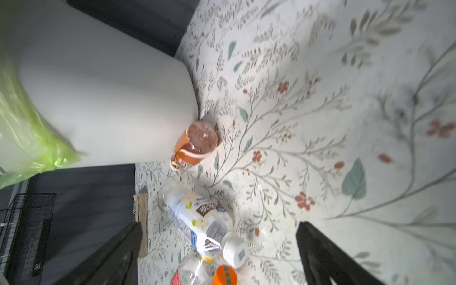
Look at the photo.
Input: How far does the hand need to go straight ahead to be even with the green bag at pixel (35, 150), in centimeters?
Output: 11.6 cm.
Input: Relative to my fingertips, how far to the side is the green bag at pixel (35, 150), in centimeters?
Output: Left: 23.2 cm.
